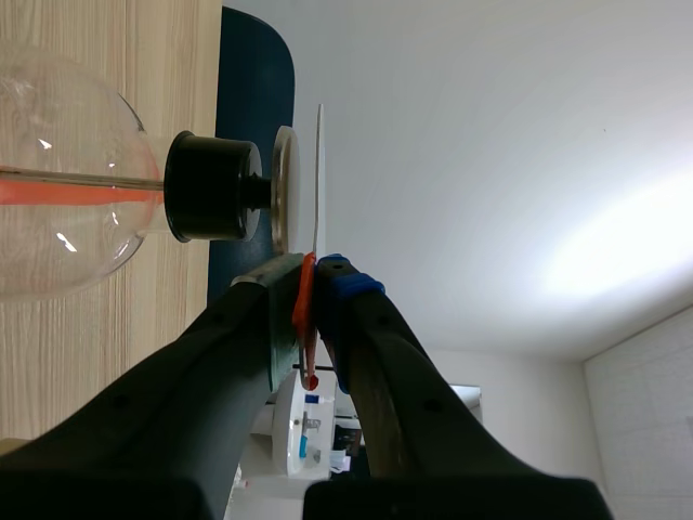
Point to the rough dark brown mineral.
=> I can't find the rough dark brown mineral in this picture.
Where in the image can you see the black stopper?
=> (x=211, y=186)
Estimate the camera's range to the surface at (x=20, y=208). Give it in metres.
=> It's 0.13 m away.
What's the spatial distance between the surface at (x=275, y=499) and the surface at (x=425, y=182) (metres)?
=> The distance is about 1.79 m.
